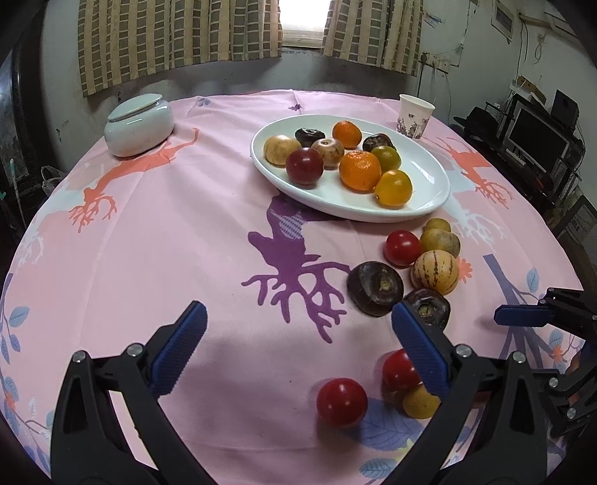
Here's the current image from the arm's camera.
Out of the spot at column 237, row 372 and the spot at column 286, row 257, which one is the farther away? the spot at column 286, row 257
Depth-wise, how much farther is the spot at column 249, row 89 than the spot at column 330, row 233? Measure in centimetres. 63.9 cm
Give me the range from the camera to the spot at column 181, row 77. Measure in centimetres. 71.3 cm
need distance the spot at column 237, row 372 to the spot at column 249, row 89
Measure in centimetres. 104.2 cm
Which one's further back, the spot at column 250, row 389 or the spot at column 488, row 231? the spot at column 488, row 231
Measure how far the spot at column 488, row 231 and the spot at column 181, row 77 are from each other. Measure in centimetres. 112.7 cm
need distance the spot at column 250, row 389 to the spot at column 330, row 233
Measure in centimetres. 14.4 cm
